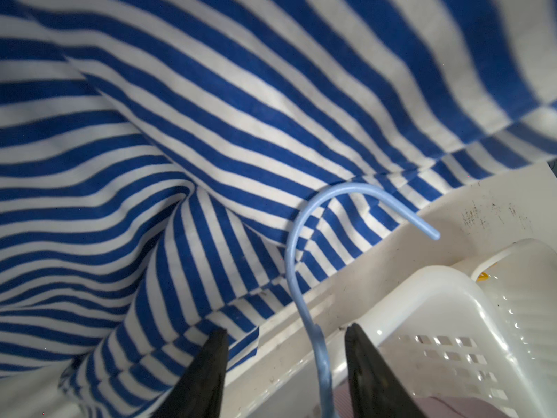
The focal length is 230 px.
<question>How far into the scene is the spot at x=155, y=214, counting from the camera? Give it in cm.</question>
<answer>The spot at x=155, y=214 sits about 9.8 centimetres away.</answer>
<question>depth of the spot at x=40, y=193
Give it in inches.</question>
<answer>Around 2.9 inches.</answer>
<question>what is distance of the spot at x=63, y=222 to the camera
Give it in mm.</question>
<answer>Somewhere near 81 millimetres.</answer>
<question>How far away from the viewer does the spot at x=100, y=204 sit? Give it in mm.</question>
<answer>It's 83 millimetres away.</answer>
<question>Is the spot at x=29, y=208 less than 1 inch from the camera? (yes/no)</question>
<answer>no</answer>
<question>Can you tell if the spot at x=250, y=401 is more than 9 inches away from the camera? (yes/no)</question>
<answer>no</answer>
